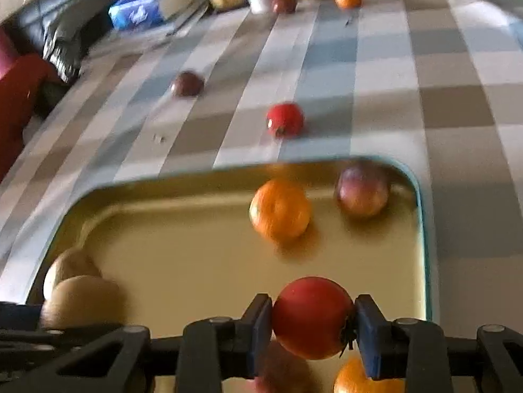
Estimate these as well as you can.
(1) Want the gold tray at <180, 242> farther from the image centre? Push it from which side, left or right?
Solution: right
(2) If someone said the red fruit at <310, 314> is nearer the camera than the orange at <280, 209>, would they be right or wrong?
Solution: right
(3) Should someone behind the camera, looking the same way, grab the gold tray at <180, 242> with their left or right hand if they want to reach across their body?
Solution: right
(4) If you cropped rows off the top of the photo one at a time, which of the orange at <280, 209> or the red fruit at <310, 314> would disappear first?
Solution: the orange
